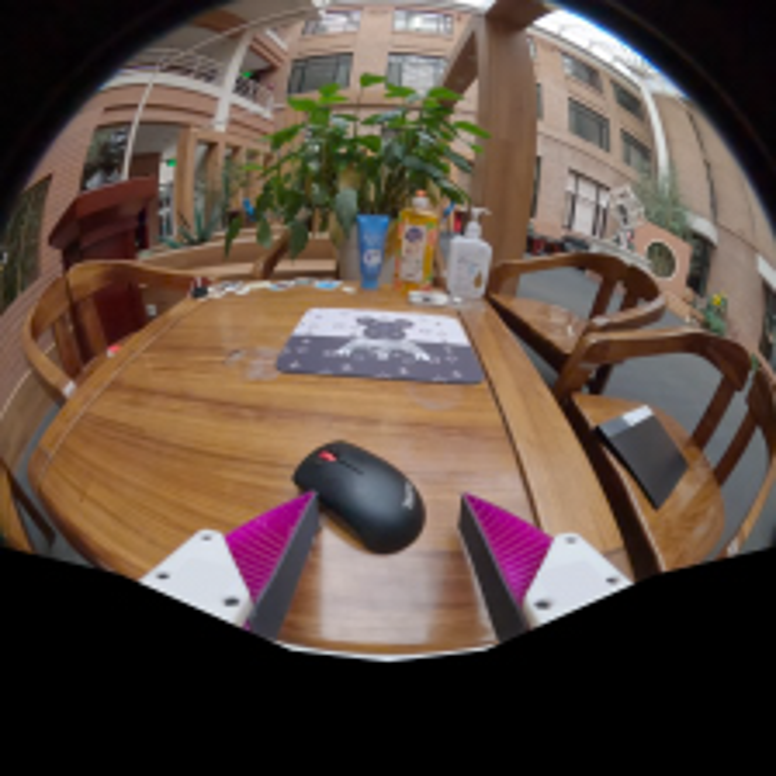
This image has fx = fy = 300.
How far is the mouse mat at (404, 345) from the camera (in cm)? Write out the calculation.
Real size ≈ 25.3 cm
Opposite edges: (293, 339), (473, 350)
Size in the image = √((473 - 293)² + (350 - 339)²) = 180 px
Depth = focal length · real size / size in the image = 300 · 25.3 / 180 = 42.2 cm
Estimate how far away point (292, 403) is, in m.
0.295
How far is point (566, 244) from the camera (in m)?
5.324
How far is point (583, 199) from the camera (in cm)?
532.7
